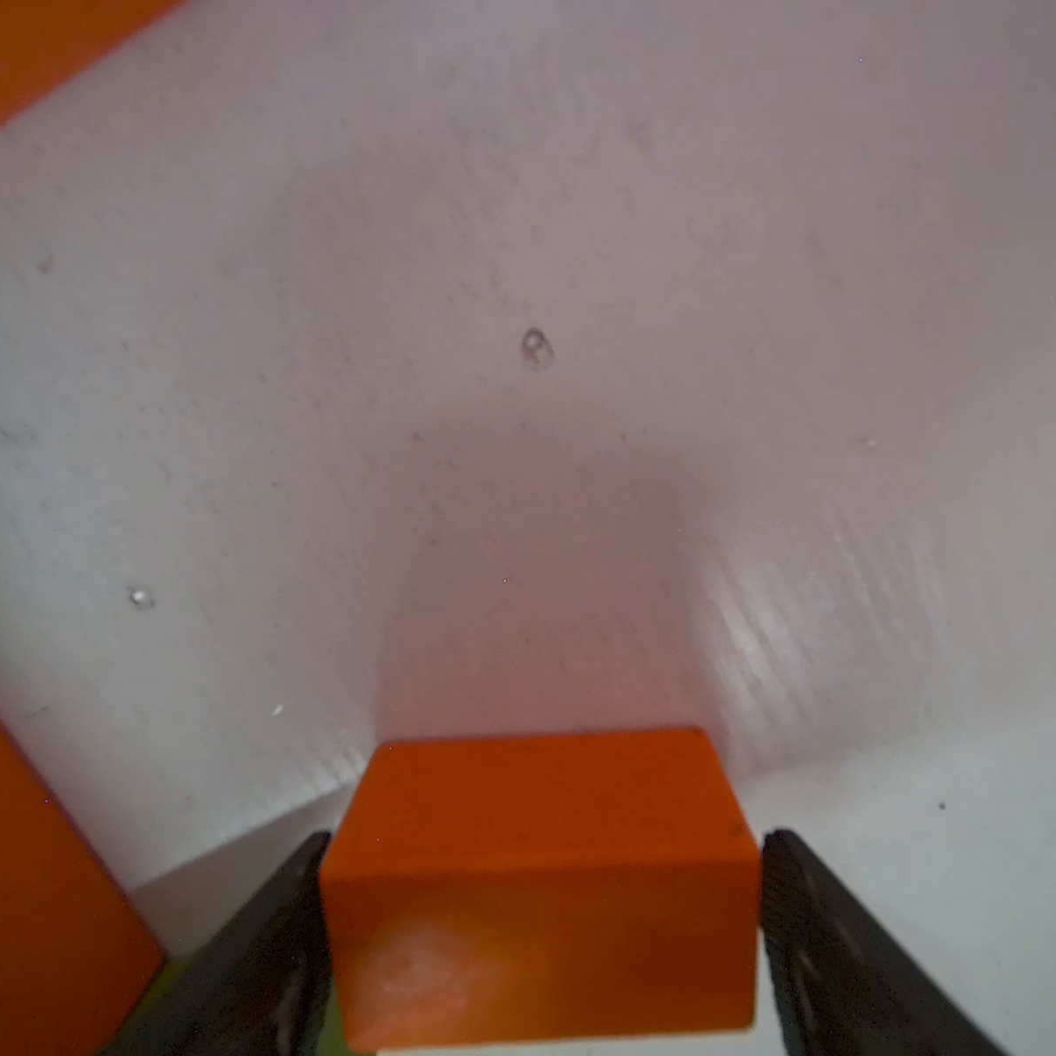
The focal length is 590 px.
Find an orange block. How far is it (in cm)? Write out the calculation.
Location: (537, 824)
Opposite edges: (323, 900), (759, 877)
Span in the image = sqrt((759 - 323)^2 + (900 - 877)^2) = 437 px
Physical span: about 5.7 cm
Distance = focal length * physical span / span in the image = 590 * 5.7 / 437 = 7.7 cm
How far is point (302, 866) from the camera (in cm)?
8.4
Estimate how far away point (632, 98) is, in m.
0.086
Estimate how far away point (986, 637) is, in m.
0.106
